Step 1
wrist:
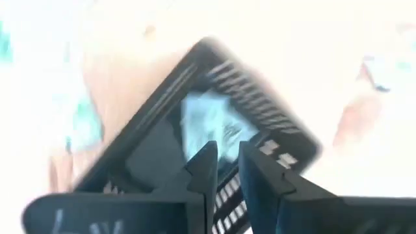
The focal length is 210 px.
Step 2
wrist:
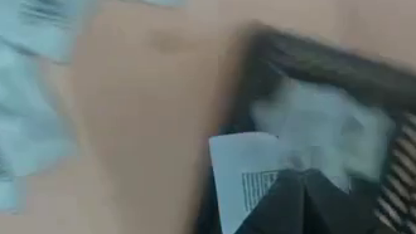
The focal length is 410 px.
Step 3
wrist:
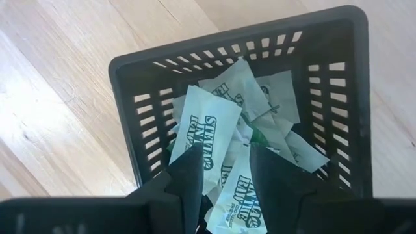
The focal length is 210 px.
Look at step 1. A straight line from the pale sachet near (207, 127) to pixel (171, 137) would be 3.4cm long.
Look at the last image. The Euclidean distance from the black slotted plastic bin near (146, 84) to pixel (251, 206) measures 9.2cm.
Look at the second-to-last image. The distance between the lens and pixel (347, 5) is 20.7cm.
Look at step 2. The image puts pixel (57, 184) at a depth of 23.3cm.
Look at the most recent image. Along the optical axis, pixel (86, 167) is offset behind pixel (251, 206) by 7.9cm.
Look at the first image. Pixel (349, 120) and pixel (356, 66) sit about 5.2cm from each other.
